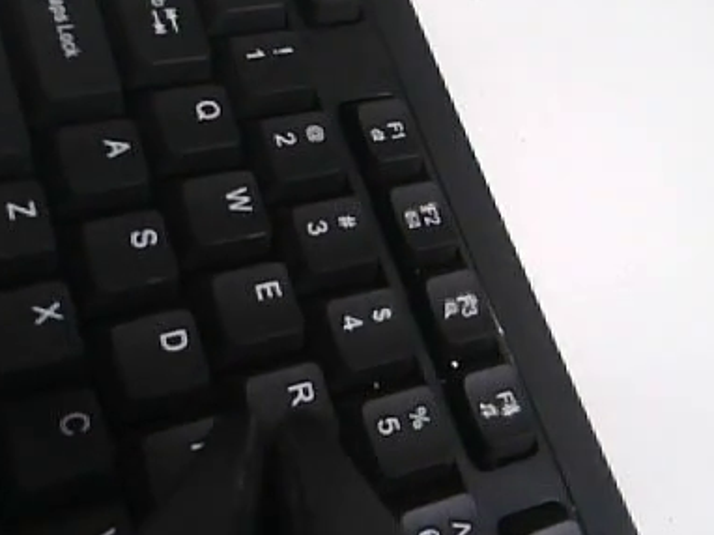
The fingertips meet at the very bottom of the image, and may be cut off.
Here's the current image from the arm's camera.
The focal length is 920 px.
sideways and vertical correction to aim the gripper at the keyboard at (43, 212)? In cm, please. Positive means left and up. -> [+3.8, +2.8]
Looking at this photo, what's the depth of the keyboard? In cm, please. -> 15.9
